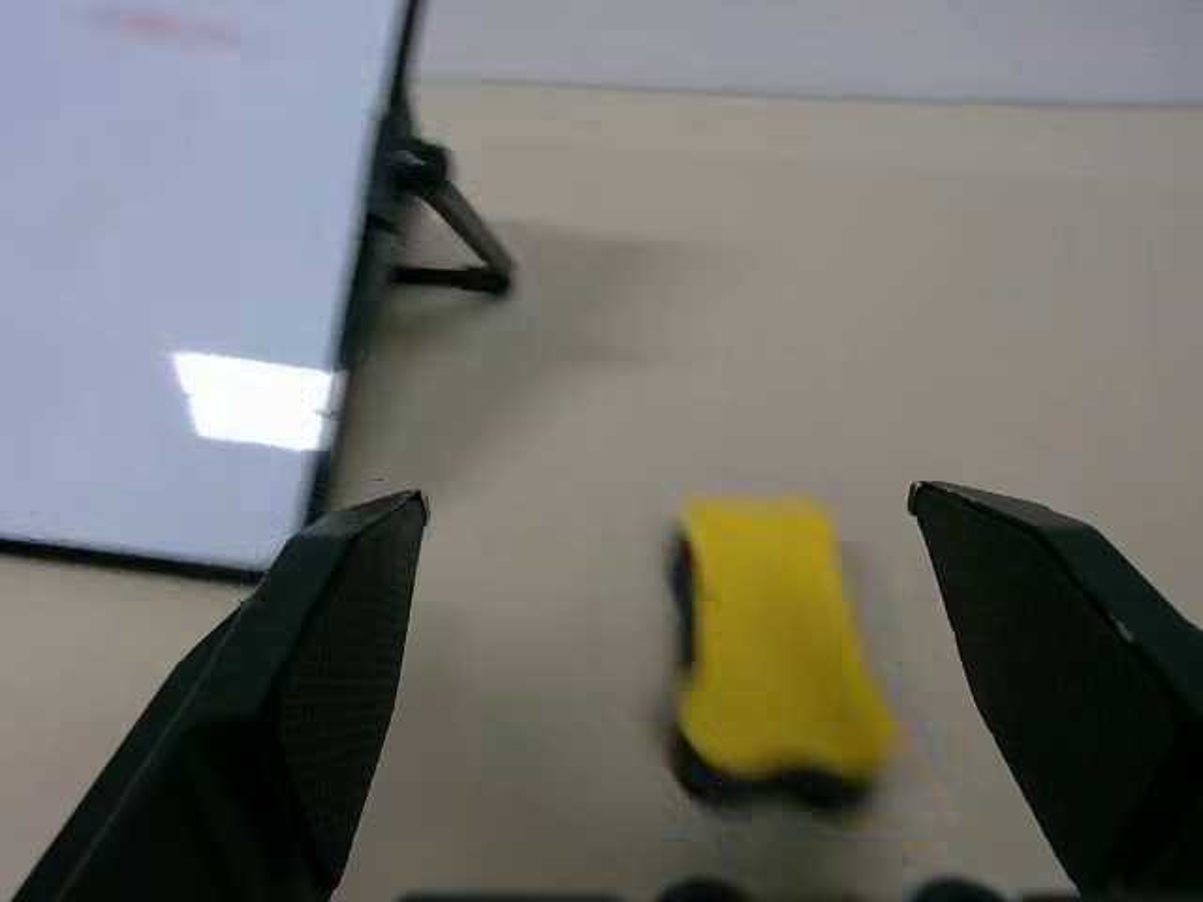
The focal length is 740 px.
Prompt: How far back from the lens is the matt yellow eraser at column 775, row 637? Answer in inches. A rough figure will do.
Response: Somewhere near 6 inches.

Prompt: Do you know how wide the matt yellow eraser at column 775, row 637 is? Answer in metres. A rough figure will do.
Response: 0.04 metres wide.

